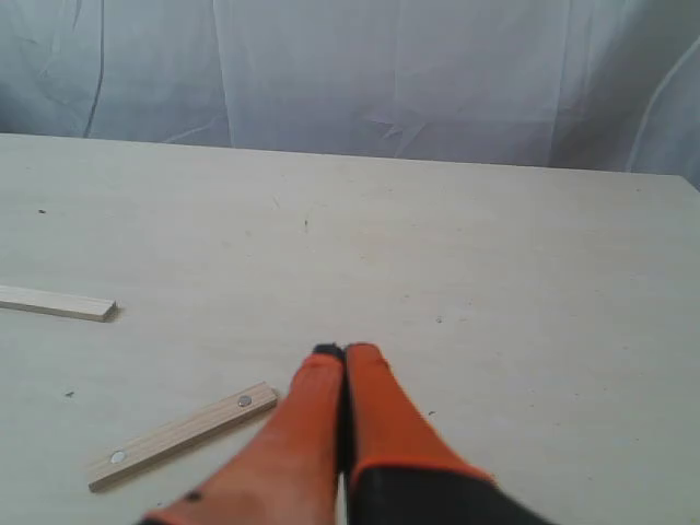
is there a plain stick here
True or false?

true

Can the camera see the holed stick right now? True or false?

true

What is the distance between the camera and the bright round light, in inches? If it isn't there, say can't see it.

can't see it

